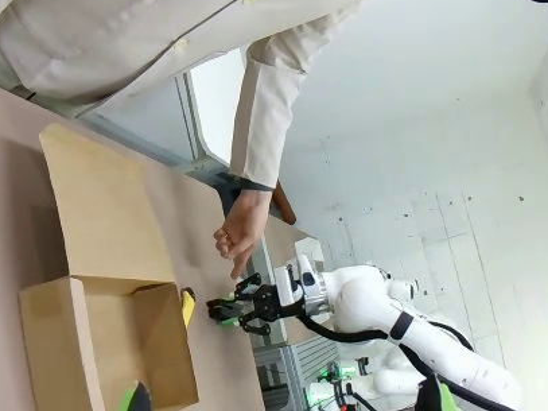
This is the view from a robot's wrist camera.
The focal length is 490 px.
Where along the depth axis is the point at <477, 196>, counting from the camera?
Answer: Depth: 3.20 m.
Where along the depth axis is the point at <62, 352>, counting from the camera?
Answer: Depth: 0.47 m.
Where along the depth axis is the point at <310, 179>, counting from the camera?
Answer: Depth: 3.51 m.
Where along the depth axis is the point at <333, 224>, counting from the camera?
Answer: Depth: 3.44 m.
